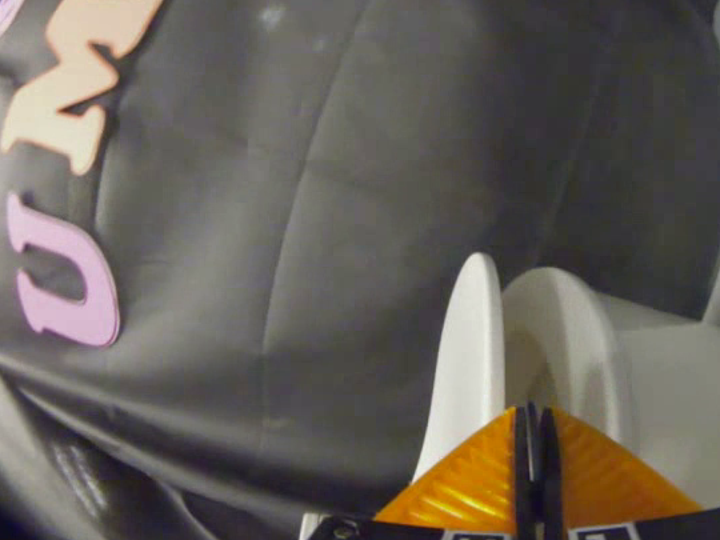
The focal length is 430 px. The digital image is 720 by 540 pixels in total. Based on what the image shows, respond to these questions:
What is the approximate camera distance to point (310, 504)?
0.63 metres

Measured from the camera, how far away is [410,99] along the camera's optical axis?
1.527 feet

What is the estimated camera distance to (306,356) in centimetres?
59.8

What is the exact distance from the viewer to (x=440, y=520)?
84mm

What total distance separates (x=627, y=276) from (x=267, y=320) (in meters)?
0.49

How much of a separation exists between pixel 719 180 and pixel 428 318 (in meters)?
0.44

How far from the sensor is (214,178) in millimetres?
564

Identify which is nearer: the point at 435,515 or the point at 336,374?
the point at 435,515

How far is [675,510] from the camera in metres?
0.06

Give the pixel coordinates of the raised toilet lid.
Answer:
[468, 360]

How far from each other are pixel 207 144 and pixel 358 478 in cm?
60.7

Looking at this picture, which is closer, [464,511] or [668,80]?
[464,511]

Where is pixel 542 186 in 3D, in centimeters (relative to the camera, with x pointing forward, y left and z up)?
(45.8, -20.9, 11.2)

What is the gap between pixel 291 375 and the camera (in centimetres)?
61.5

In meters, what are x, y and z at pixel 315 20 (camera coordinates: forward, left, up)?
(0.469, 0.092, 0.351)

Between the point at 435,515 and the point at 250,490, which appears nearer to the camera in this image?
the point at 435,515

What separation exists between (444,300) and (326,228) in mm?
178

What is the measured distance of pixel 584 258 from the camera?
47.0 centimetres
